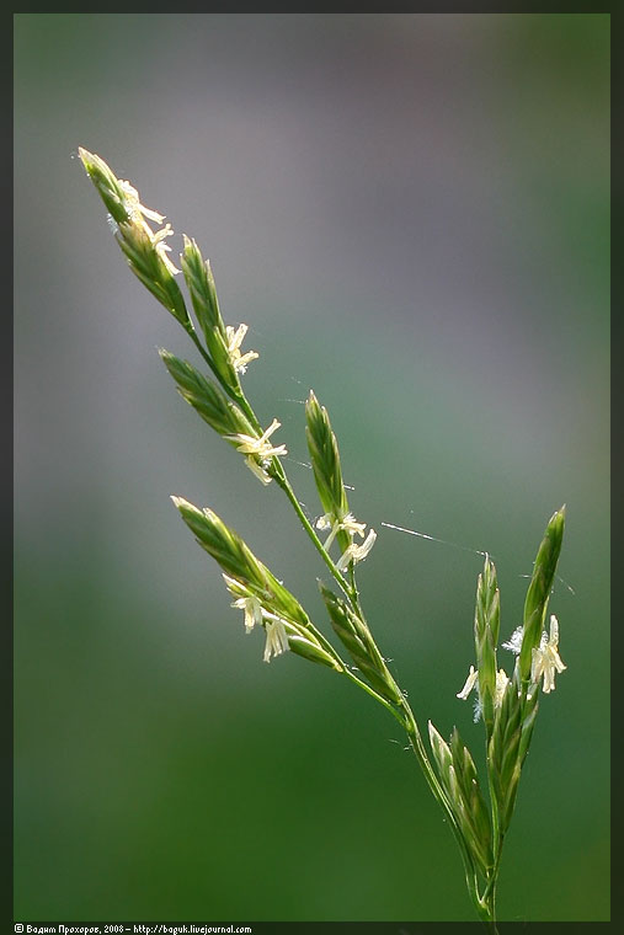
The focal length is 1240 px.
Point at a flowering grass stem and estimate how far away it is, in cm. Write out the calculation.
Location: (344, 529)
Edge pixels: (85, 154), (491, 929)
Apparent size = √((491 - 85)² + (929 - 154)²) = 875 px
Actual size ≈ 6.9 cm
Distance = focal length · actual size / apparent size = 1240 · 6.9 / 875 = 9.8 cm
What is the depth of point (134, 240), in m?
0.099
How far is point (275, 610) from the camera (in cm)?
9.8
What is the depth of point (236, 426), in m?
0.099
